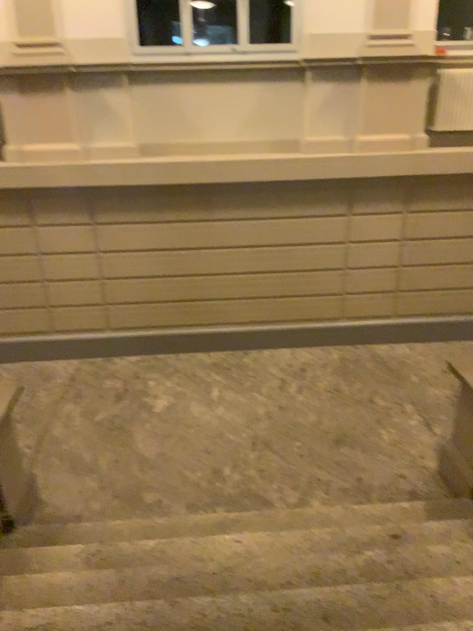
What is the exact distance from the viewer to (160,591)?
270cm

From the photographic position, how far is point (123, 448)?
4.56 m

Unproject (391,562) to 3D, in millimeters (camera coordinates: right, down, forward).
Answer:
(855, 1386, 2855)

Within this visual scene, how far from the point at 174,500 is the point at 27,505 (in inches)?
40.8

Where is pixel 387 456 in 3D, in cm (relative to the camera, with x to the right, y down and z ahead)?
(127, 124, 438)

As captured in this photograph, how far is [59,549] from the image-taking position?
319 centimetres

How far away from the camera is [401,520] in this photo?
348 cm

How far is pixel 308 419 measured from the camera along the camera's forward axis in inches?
194

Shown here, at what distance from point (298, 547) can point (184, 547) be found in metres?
0.70

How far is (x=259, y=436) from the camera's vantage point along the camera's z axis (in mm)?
4695

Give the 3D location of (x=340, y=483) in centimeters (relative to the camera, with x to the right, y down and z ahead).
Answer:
(81, 136, 405)

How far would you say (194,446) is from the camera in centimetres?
457

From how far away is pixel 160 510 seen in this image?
3.76 metres

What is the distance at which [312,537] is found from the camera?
10.6 feet
